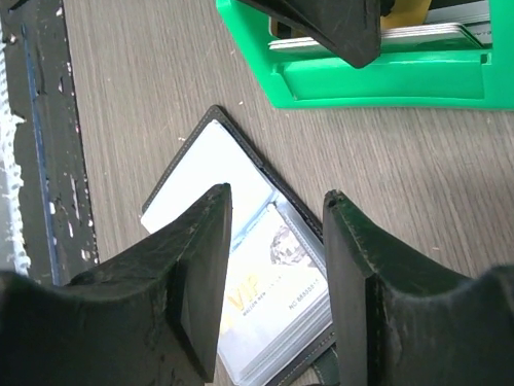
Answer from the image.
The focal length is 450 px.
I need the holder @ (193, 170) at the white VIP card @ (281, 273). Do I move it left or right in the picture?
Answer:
Right.
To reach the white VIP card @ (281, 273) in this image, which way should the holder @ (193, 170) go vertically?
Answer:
Down.
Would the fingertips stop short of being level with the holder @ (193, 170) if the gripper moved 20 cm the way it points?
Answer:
No.
